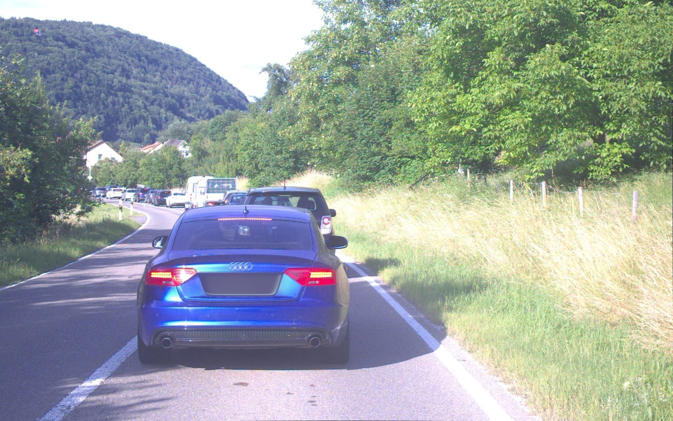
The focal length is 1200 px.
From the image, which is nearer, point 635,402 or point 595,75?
point 635,402

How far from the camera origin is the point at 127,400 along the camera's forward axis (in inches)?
346

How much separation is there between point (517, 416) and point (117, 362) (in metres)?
3.89

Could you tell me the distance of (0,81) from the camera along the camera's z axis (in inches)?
1152

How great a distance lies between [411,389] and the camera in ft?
30.4

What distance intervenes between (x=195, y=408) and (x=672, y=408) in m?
3.21

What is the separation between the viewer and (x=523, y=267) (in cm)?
1859

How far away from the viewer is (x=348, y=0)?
222ft

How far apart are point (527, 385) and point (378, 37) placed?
54.9 metres

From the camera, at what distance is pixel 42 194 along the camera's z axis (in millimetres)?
32212

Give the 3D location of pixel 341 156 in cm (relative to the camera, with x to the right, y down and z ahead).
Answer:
(37, -236, 5761)

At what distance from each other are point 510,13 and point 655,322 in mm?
18712

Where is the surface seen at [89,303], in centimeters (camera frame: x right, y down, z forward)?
(-328, 129, 1609)

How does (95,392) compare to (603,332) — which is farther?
(603,332)

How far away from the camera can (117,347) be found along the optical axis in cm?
1155

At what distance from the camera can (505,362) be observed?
34.2 feet

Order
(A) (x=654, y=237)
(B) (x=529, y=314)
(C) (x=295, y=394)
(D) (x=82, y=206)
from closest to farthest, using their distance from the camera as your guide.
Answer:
(C) (x=295, y=394) < (B) (x=529, y=314) < (A) (x=654, y=237) < (D) (x=82, y=206)

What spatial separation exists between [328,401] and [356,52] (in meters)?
55.4

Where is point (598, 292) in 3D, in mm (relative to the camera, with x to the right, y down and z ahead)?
(2929, 942, 13298)

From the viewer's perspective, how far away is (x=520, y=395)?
906 centimetres

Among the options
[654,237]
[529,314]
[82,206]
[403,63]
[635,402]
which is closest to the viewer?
[635,402]

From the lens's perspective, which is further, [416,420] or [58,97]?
[58,97]

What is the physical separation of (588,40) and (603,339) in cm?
1991
